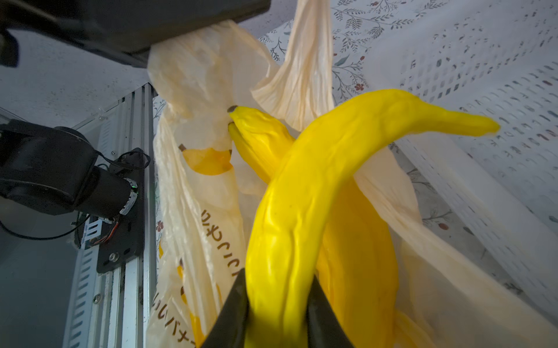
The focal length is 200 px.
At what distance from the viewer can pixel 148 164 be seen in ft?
1.17

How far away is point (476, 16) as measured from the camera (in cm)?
18.4

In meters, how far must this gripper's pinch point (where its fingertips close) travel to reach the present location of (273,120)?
0.08

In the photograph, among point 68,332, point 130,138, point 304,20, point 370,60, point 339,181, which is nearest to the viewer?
point 339,181

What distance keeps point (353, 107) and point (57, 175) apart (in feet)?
0.99

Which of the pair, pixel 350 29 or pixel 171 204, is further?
pixel 350 29

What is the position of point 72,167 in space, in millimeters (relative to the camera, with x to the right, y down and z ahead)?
(-235, -3, 224)

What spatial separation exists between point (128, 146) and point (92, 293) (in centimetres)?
25.2

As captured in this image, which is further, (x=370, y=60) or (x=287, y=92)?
(x=370, y=60)

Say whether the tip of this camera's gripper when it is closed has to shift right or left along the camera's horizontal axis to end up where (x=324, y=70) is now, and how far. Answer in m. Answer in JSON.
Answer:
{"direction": "right", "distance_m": 0.025}

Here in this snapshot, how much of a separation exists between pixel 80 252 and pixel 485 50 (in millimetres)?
607

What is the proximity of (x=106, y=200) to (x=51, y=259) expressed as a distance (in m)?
0.18

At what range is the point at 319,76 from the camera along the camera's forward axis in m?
0.11

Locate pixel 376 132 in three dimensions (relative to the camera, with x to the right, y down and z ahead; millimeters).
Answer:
(38, -14, 74)

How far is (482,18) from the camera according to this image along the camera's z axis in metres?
0.19

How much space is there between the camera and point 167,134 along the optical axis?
114 mm

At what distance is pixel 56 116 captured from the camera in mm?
488

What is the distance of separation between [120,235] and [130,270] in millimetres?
53

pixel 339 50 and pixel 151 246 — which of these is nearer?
pixel 151 246

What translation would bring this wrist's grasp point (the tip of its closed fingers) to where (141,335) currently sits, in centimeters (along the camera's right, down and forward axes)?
(-16.2, 13.4, 13.8)

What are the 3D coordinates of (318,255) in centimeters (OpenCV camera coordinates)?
(1.4, 2.6, 6.4)

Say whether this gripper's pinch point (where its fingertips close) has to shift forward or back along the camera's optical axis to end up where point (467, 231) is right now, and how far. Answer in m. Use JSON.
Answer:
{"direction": "forward", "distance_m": 0.093}

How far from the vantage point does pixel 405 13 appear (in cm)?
35.3

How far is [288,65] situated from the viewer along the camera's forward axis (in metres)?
0.11

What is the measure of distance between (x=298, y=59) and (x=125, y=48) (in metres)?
0.08

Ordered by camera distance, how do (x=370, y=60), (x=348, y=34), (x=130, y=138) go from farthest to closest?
(x=130, y=138), (x=348, y=34), (x=370, y=60)

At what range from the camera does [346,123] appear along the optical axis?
0.07 metres
